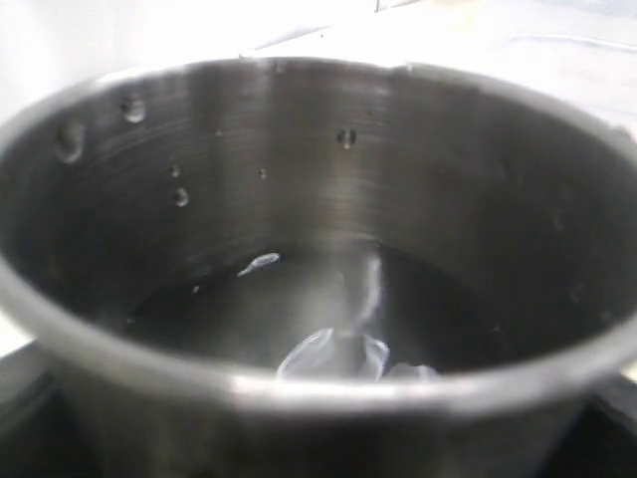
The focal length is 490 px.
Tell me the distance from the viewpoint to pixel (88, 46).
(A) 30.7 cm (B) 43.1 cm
(B) 43.1 cm
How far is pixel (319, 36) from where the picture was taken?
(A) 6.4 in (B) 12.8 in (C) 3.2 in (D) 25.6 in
(D) 25.6 in
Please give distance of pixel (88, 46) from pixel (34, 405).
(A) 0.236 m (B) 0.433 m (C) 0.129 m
(B) 0.433 m
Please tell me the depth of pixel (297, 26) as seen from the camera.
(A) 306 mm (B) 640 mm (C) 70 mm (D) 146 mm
(B) 640 mm
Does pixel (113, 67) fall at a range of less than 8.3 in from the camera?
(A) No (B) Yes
(A) No
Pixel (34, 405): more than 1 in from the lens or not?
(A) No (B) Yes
(B) Yes
